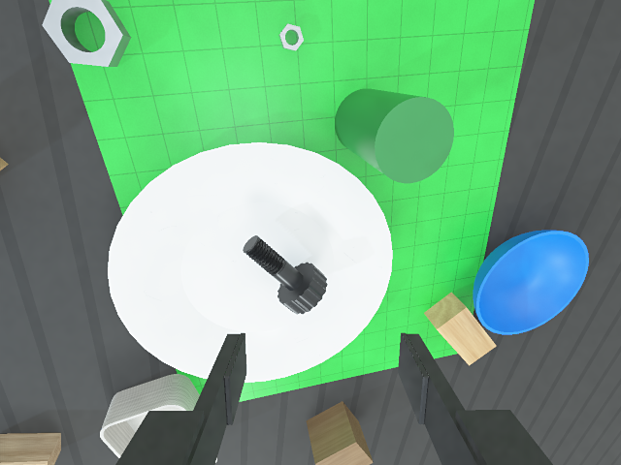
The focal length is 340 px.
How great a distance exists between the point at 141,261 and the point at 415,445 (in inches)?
16.36

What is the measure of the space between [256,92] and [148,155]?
82mm

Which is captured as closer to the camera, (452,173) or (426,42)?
(426,42)

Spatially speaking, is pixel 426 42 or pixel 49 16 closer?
pixel 49 16

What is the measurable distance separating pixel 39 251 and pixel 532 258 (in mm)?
415

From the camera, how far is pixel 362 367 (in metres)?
0.353

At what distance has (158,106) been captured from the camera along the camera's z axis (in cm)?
21.1

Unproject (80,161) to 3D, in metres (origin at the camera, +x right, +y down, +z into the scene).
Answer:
(-0.148, -0.046, 0.216)

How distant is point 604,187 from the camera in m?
0.315

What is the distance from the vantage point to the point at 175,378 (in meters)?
0.302

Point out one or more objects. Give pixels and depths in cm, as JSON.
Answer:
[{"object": "bowl", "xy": [529, 280], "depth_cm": 33.9}, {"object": "plate", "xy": [219, 289], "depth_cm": 27.2}, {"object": "cylinder", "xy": [396, 133], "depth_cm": 16.9}, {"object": "nut", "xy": [296, 32], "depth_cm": 20.4}, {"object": "bolt", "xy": [296, 283], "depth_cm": 25.2}, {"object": "block", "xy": [460, 328], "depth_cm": 32.1}]

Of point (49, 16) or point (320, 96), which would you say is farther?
point (320, 96)

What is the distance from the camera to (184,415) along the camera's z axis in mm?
92

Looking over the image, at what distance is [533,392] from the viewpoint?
44.3 cm

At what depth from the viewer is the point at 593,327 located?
40.7cm

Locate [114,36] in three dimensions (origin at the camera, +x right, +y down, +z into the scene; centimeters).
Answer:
(-10.3, -10.3, 17.8)

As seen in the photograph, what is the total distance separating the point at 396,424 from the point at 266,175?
354 millimetres

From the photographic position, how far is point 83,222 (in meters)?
0.233
